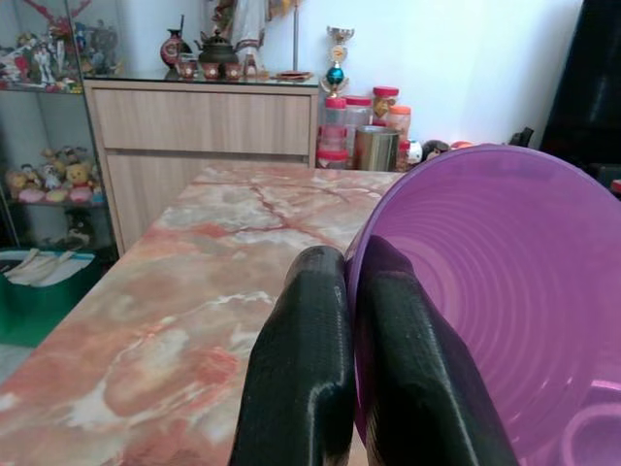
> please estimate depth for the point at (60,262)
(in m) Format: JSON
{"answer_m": 1.359}
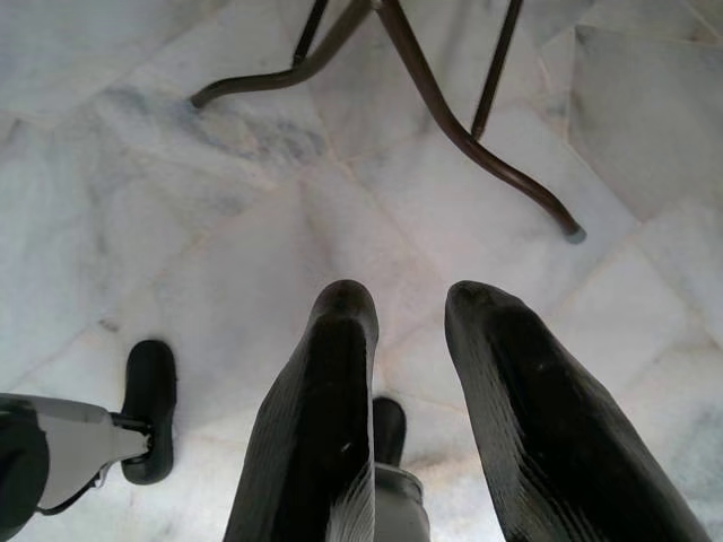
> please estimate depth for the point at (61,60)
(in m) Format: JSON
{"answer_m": 0.810}
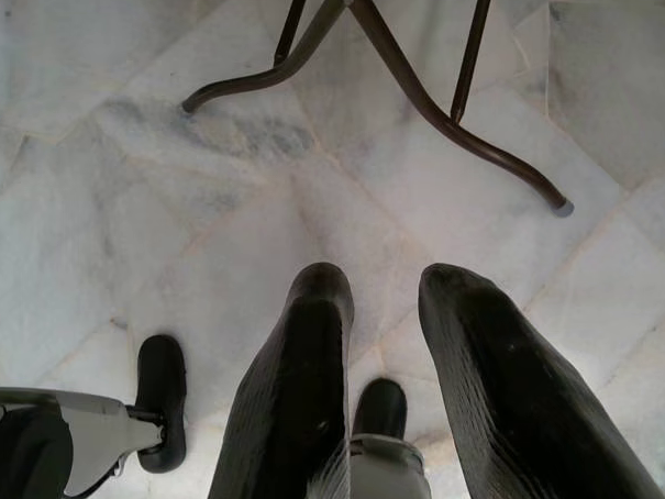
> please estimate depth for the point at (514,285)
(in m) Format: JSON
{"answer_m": 0.664}
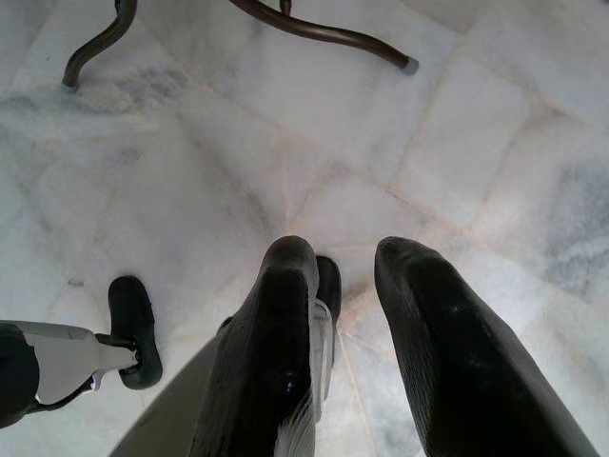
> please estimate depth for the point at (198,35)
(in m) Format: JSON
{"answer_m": 0.712}
